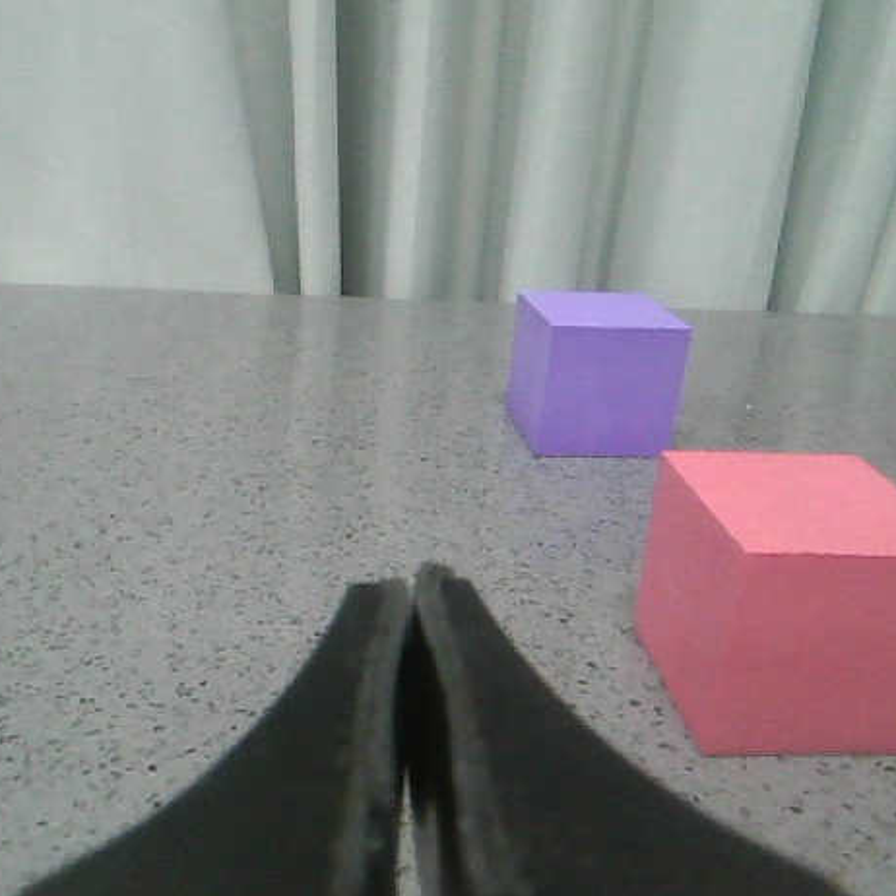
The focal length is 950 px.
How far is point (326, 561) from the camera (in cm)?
31.8
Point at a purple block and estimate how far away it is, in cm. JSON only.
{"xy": [596, 373], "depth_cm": 40.0}
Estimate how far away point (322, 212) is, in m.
0.637
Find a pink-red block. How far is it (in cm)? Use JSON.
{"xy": [807, 596], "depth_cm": 22.5}
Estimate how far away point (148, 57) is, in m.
0.591
